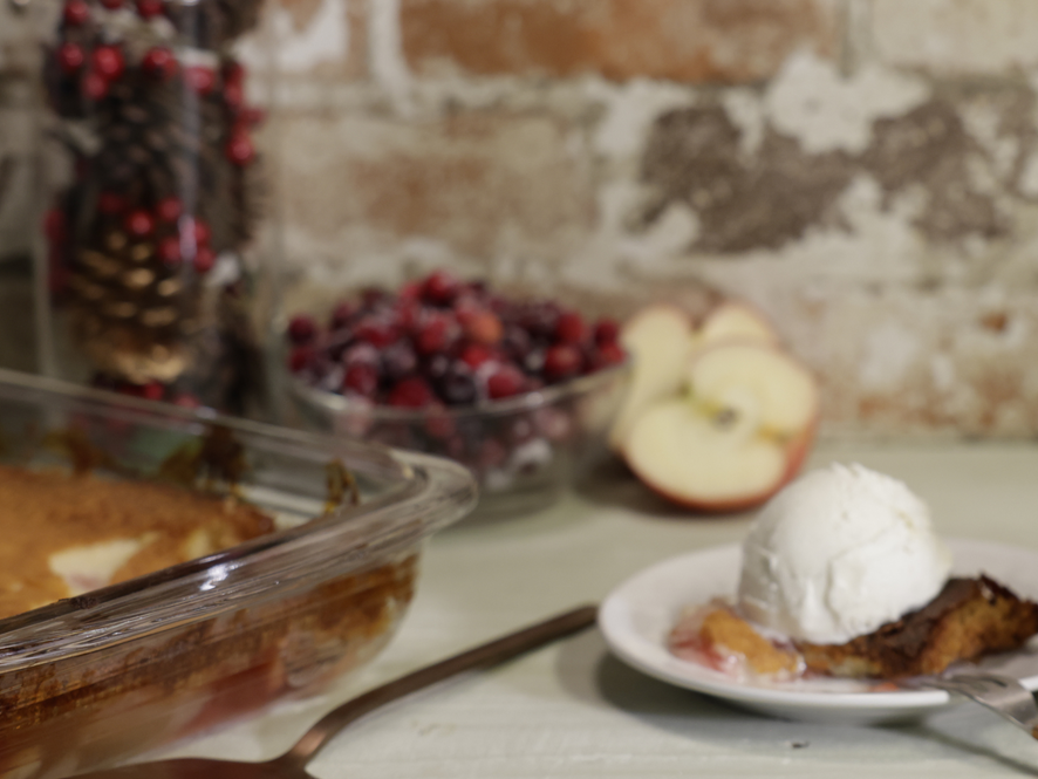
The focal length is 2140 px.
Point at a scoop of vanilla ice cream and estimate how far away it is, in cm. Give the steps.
Position in the image: (840, 555)
Edge pixels: (741, 587), (935, 531)
Apparent span = √((935 − 741)² + (587 − 531)²) = 202 px
Actual span ≈ 6.4 cm
Distance from the camera = focal length × actual span ÷ apparent span = 2140 × 6.4 ÷ 202 = 67.8 cm
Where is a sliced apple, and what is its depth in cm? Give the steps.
Position in the image: (728, 429)
Edge pixels: (643, 482), (810, 376)
Apparent span = √((810 − 643)² + (482 − 376)²) = 198 px
Actual span ≈ 8.3 cm
Distance from the camera = focal length × actual span ÷ apparent span = 2140 × 8.3 ÷ 198 = 89.7 cm
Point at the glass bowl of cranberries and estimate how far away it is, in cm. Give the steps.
Position in the image: (464, 381)
Edge pixels: (287, 342), (612, 415)
Apparent span = √((612 − 287)² + (415 − 342)²) = 333 px
Actual span ≈ 13.3 cm
Distance from the camera = focal length × actual span ÷ apparent span = 2140 × 13.3 ÷ 333 = 85.5 cm
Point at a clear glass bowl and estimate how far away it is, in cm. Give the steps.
Position in the image: (490, 436)
Edge pixels: (304, 423), (603, 439)
Apparent span = √((603 − 304)² + (439 − 423)²) = 299 px
Actual span ≈ 12.0 cm
Distance from the camera = focal length × actual span ÷ apparent span = 2140 × 12.0 ÷ 299 = 85.9 cm
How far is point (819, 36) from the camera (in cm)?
95.4
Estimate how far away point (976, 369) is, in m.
0.993
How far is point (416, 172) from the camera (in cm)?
98.7
